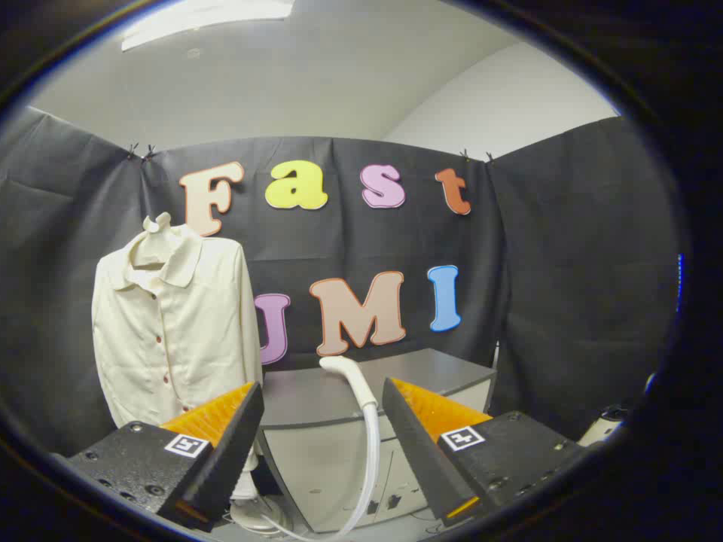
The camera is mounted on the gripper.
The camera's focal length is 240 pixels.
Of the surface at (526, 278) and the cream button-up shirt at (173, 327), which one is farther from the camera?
surface at (526, 278)
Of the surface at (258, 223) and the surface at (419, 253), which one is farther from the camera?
surface at (419, 253)
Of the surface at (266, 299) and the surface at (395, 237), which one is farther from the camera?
surface at (395, 237)
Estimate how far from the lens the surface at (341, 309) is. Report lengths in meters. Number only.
0.834
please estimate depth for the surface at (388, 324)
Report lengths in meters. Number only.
0.876
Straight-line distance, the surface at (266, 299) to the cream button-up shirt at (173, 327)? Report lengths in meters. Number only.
0.426
